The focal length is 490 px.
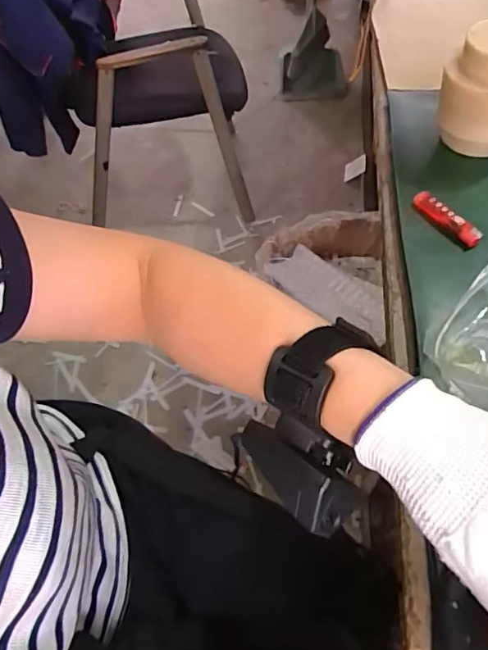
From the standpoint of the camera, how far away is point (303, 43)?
218.6cm

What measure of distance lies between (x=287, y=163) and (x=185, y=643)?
66.07 inches

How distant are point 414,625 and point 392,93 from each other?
26.23 inches

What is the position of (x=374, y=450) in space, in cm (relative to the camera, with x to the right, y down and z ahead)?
(5.5, 5.3, 21.2)

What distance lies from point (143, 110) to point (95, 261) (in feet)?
4.042

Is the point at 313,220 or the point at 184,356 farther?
the point at 313,220

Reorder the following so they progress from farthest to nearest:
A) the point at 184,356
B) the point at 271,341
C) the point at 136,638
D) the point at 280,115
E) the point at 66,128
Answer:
the point at 280,115 → the point at 66,128 → the point at 136,638 → the point at 184,356 → the point at 271,341

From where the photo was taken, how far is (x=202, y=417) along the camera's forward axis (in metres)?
1.291

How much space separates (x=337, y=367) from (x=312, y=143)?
6.130 ft

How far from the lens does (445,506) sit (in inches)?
7.49

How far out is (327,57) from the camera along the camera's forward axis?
220.6 cm

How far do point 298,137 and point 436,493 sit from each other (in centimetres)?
194.4

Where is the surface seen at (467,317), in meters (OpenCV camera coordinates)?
(0.210, -0.008, 0.459)

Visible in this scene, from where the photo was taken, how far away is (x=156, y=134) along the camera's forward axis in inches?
84.07

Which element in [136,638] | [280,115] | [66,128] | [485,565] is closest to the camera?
[485,565]

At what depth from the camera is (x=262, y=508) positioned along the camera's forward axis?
1.971ft

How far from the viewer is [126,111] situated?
138.7 centimetres

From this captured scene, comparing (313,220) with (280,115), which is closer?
(313,220)

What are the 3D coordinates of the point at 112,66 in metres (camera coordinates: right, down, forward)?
(-0.338, -0.667, 1.200)

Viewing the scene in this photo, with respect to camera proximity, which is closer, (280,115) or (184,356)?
(184,356)

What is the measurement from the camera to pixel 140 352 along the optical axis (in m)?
1.403

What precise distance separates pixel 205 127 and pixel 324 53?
0.689 m

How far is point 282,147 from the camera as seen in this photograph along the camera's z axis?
192.8 centimetres
